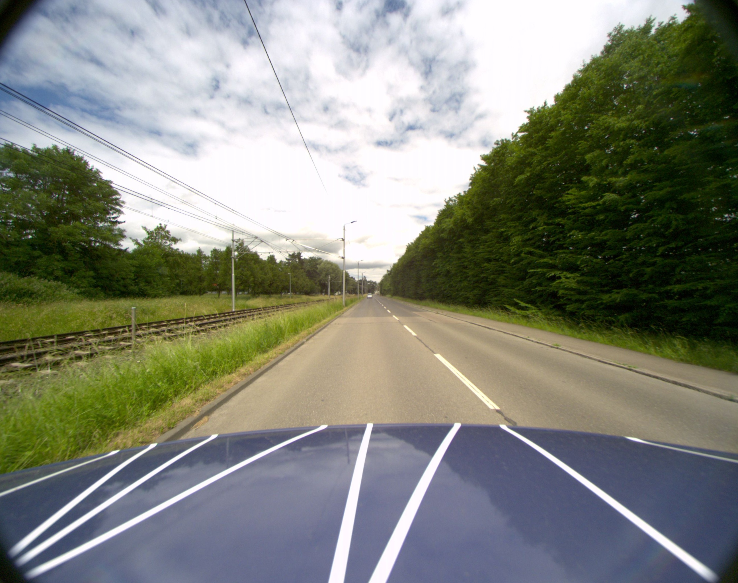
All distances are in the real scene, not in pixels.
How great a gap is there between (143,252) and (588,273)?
50.6 m

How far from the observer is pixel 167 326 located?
1334 centimetres

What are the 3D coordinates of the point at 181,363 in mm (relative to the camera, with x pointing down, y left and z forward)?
(1138, 3114, 4266)

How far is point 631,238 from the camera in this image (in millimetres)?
8981

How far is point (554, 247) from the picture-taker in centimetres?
1378

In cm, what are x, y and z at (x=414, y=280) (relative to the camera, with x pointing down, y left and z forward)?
(-268, -861, 5032)

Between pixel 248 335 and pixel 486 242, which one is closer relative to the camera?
pixel 248 335

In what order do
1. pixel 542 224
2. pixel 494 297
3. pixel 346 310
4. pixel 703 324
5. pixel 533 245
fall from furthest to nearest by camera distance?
pixel 346 310 → pixel 494 297 → pixel 533 245 → pixel 542 224 → pixel 703 324

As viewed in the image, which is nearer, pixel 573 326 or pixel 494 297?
pixel 573 326

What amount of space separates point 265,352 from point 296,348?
1117 millimetres

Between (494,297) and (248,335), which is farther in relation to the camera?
(494,297)

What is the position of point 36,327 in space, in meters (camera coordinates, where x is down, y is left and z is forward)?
(1.57, 16.00, 12.43)

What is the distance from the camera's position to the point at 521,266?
49.1 feet

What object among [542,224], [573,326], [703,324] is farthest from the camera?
[542,224]

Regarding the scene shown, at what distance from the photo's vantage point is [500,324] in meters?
13.8

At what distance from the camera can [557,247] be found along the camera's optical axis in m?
13.4

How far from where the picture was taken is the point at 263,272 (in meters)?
51.0

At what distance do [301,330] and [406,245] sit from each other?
41.6 meters

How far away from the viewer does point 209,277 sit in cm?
4764

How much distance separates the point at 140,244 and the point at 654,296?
192 ft

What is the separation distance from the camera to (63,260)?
89.5ft

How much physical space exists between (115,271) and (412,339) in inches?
1428

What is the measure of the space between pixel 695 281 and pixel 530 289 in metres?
8.29
